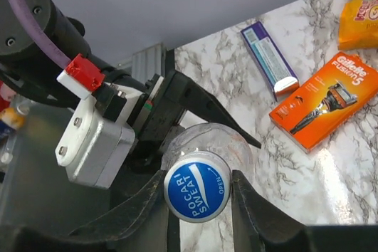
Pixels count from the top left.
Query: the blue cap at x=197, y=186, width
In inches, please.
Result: About 1.1 inches.
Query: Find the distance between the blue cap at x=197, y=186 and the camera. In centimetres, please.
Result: About 12.1 centimetres.
